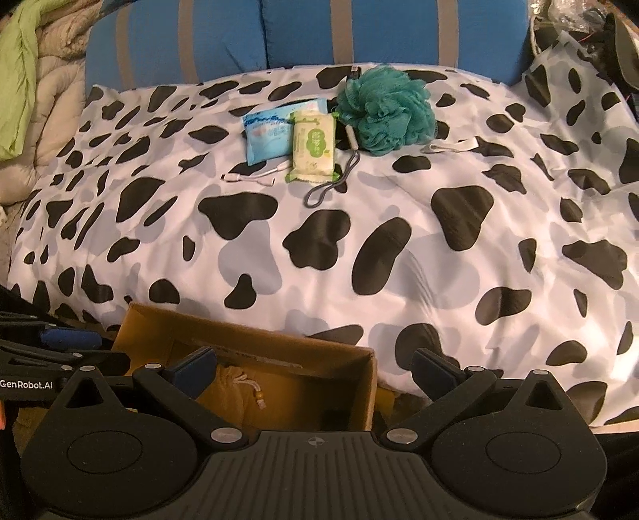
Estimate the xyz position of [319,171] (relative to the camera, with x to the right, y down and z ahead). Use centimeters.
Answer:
(0.5, -13.1, 35.2)

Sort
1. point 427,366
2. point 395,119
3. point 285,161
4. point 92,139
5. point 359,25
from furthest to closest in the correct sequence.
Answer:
point 92,139 → point 359,25 → point 285,161 → point 395,119 → point 427,366

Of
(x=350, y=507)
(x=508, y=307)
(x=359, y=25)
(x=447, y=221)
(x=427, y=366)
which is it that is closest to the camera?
(x=350, y=507)

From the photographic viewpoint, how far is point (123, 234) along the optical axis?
0.366 metres

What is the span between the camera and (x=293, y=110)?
1.229 feet

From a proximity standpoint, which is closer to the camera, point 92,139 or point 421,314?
point 421,314

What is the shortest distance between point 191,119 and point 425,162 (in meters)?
0.440

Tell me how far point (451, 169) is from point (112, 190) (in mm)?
528

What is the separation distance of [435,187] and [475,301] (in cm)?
13.8

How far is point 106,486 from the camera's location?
0.110 ft

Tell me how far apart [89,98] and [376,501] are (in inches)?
40.11

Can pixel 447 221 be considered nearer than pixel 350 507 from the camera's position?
No

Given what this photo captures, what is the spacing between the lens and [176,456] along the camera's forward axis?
47 millimetres

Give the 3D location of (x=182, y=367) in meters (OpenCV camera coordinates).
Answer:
(-0.049, 0.032, 0.099)

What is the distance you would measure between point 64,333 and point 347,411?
0.311m

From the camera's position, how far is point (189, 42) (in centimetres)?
51.7

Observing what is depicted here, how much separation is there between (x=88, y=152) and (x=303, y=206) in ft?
2.180

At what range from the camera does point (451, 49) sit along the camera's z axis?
16.87 inches

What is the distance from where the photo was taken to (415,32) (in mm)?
427

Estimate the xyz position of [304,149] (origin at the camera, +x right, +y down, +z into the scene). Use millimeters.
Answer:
(-14, -161, 352)

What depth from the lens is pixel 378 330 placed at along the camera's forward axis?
0.915 ft

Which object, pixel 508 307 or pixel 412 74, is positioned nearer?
pixel 508 307

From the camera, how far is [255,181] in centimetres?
37.5
